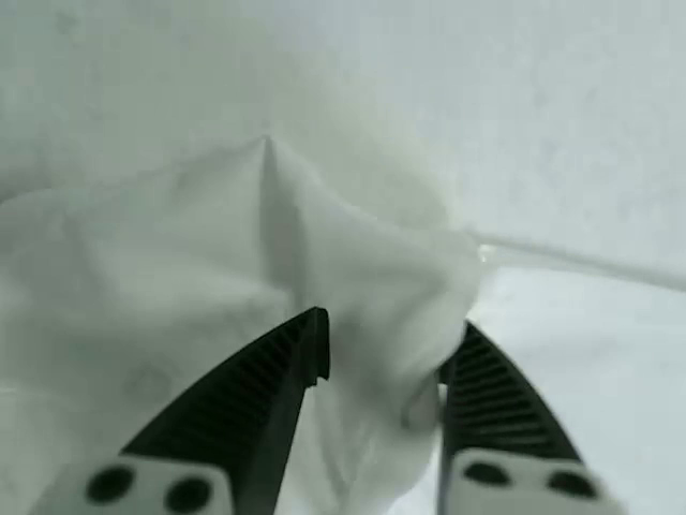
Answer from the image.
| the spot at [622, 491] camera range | 17.5 cm |
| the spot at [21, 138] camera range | 15.5 cm |
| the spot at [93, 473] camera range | 7.3 cm |
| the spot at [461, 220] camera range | 15.3 cm |
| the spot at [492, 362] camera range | 11.0 cm |
